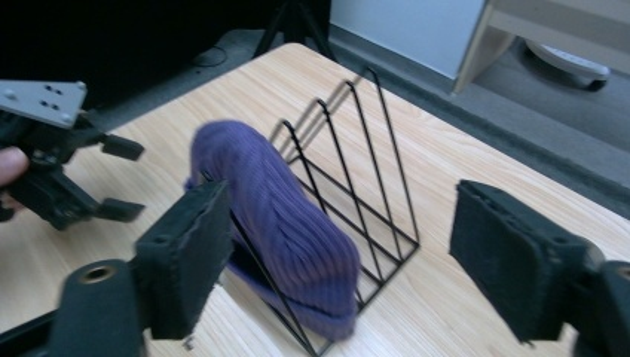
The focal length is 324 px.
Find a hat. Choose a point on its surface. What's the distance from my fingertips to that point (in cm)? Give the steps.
Where the fingertips would meet: at (340, 196), depth ≈ 11.2 cm
Hat: at (274, 216), depth ≈ 19.4 cm
Ahead = object depth - fingertip depth = 19.4 - 11.2 = 8.2 cm
Right of the fingertips ≈ -3.3 cm
Down from the fingertips ≈ 1.6 cm
Straight-line distance = √(ahead² + right² + down²) = √(8.2² + (-3.3)² + 1.6²) = 9.0 cm
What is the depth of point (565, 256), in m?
0.062
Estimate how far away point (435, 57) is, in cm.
141.3
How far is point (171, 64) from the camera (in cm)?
152.0
